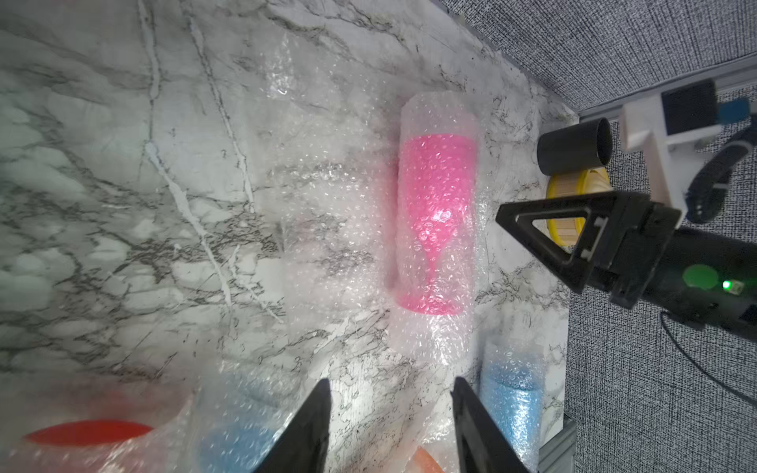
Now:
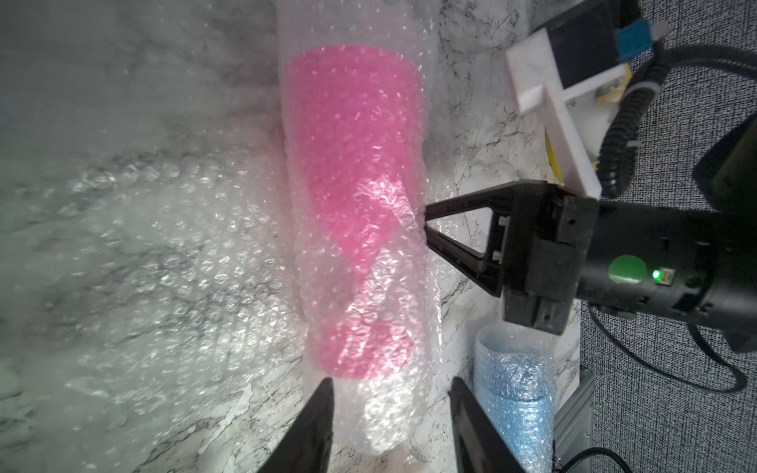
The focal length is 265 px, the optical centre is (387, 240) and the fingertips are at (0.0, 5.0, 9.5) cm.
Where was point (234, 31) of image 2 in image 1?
[385, 112]
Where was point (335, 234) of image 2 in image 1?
[421, 230]
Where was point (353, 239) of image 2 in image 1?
[432, 236]
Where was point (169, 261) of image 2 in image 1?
[331, 225]
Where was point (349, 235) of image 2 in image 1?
[429, 233]
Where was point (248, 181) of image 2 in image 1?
[376, 191]
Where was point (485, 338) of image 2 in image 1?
[494, 341]
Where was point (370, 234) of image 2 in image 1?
[442, 234]
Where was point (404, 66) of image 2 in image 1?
[470, 143]
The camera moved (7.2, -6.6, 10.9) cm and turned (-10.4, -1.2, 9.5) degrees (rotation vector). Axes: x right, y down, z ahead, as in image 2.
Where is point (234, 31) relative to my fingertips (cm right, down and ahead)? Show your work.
In image 1: (385, 112)
Lens distortion: small
With the camera's turn undone = (385, 112) rotated by (10.4, 1.2, -9.5) degrees = (363, 49)
Parallax in x = 363 - 234 = 129 px
Pixels from centre = 363 - 387 = -24 px
Depth = (focal length * move right - pixels from centre * move ahead) / parallax = (265 * 7.2 - (-24) * 10.9) / 129 = (1908 - (-261.6)) / 129 = 2169.6 / 129 = 16.8 cm
Right of the camera ~ -9.7 cm
Down from the camera ~ -12.5 cm
From the fingertips = (right, down, depth) - fingertips = (-9.7, -12.5, 16.8) - (0.0, 5.0, 9.5) = (-9.7, -17.5, 7.3) cm
Between the fingers? no
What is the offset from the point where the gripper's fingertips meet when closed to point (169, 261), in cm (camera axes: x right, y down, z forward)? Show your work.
In image 1: (331, 225)
Lens distortion: small
With the camera's turn undone = (331, 225) rotated by (10.4, 1.2, -9.5) degrees = (330, 185)
Parallax in x = 330 - 169 = 161 px
Pixels from centre = 330 - 387 = -57 px
Depth = (focal length * move right - pixels from centre * move ahead) / parallax = (265 * 7.2 - (-57) * 10.9) / 161 = (1908 - (-621.3)) / 161 = 2529.3 / 161 = 15.7 cm
Right of the camera ~ -13.0 cm
Down from the camera ~ 1.1 cm
From the fingertips = (right, down, depth) - fingertips = (-13.0, 1.1, 15.7) - (0.0, 5.0, 9.5) = (-13.0, -3.9, 6.2) cm
Between the fingers? no
